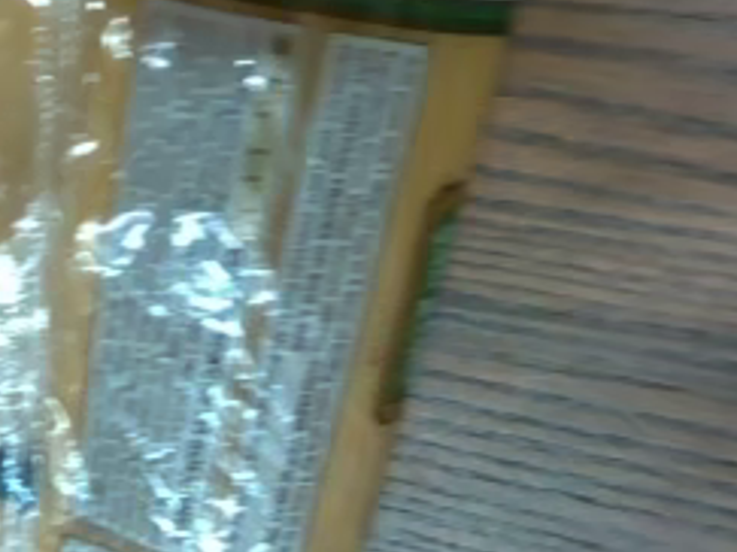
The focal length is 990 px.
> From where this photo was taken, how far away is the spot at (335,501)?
134 millimetres
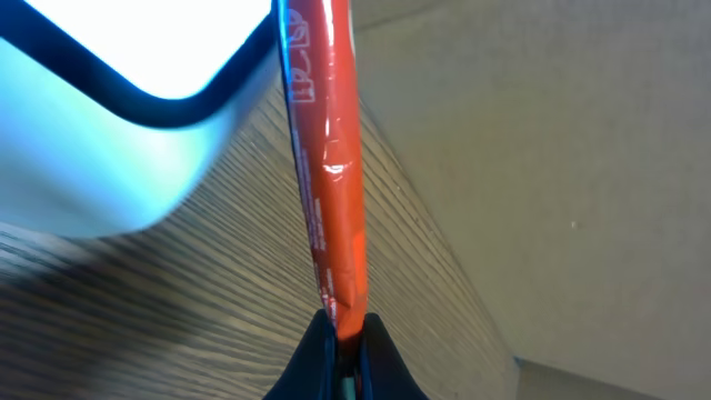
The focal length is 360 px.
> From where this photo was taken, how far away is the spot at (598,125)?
190 millimetres
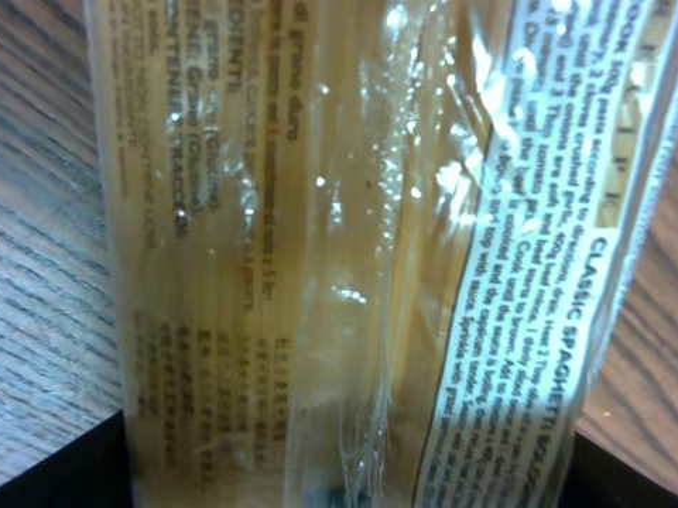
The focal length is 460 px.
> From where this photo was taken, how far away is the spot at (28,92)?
73 millimetres
